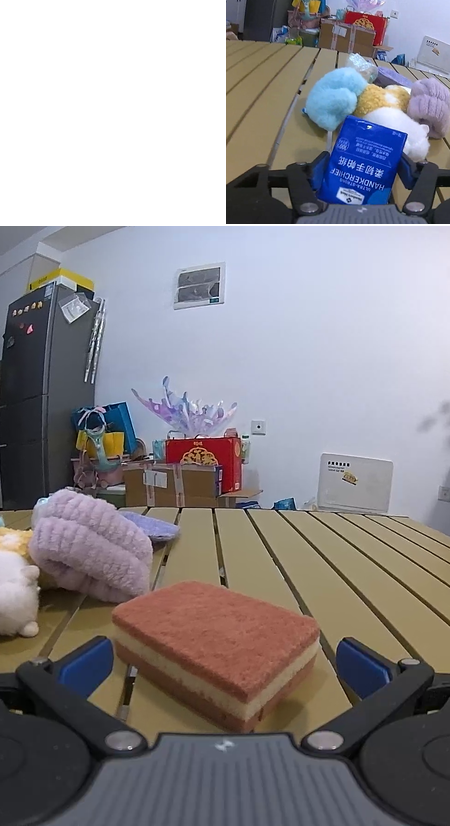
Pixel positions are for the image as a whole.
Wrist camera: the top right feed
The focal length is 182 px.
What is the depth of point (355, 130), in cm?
13.8
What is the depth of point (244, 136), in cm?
17.4
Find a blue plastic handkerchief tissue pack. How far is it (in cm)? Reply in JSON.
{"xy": [364, 164], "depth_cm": 12.8}
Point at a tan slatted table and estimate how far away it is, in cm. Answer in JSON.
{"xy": [230, 99], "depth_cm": 22.4}
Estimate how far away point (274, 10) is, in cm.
159.3
